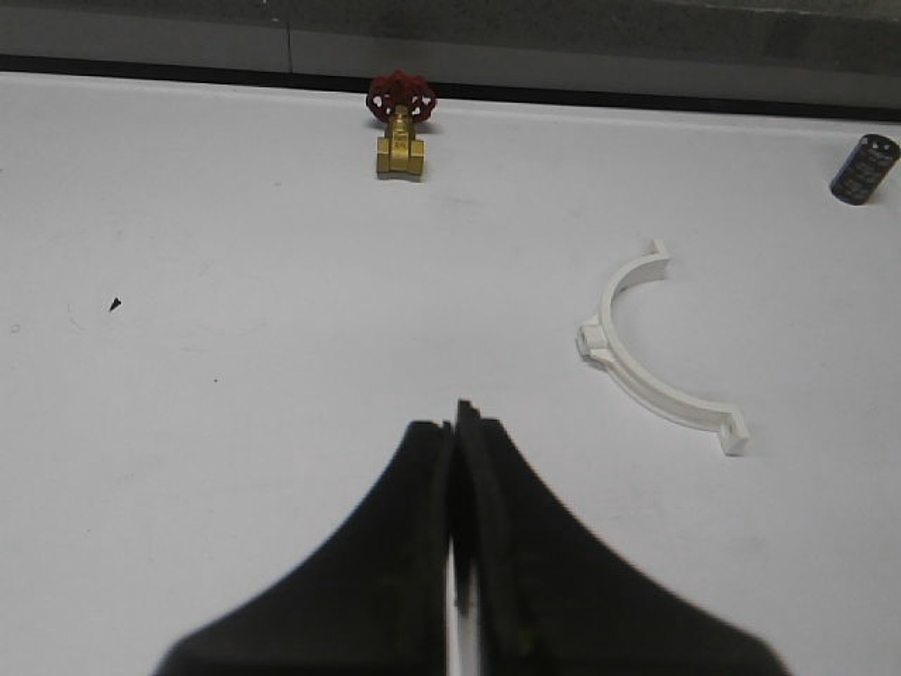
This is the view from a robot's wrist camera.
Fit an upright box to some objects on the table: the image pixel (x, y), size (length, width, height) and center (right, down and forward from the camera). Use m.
1. white curved plastic part: [599, 341]; [0.141, 0.075, 0.020]; [0.113, 0.006, 0.414] m

